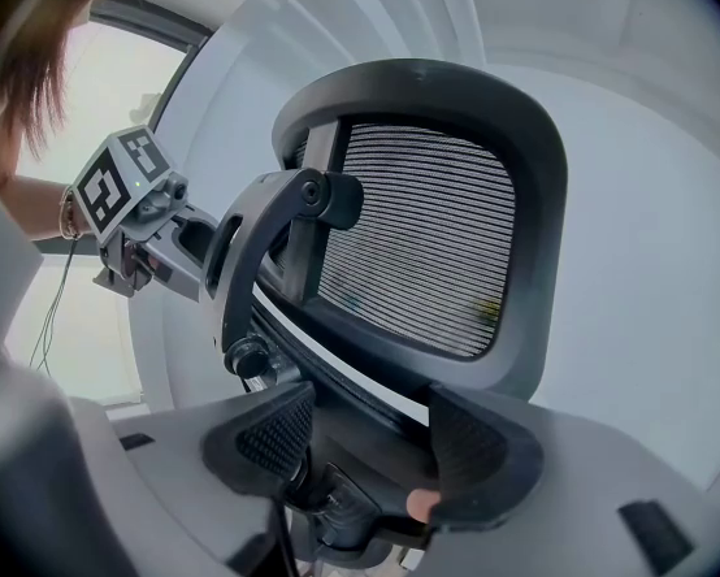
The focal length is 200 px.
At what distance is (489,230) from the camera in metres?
0.092

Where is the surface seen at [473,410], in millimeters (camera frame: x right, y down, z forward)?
(39, 42, 55)

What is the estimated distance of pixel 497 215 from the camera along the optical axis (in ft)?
0.293

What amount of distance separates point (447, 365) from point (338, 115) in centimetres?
16.6

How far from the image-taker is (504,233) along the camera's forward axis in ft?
0.290

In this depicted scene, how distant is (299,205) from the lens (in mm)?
105

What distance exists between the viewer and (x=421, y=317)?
10.5 cm

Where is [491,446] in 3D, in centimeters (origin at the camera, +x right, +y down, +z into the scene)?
(3.9, 4.7, 4.1)

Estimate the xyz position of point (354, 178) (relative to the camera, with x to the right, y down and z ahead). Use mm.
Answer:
(-4, -67, 111)

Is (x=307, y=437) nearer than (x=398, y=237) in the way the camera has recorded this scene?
Yes

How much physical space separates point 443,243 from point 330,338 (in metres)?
0.083

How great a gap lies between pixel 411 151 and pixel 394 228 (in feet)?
0.161

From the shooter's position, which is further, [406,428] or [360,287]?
[360,287]

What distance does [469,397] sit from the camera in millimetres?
63

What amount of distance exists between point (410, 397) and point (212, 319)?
0.402 feet

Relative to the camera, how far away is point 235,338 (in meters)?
0.103

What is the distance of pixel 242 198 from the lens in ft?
0.373

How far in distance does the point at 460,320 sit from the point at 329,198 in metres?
0.102

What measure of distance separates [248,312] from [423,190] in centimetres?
12.1

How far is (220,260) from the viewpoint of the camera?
116 millimetres
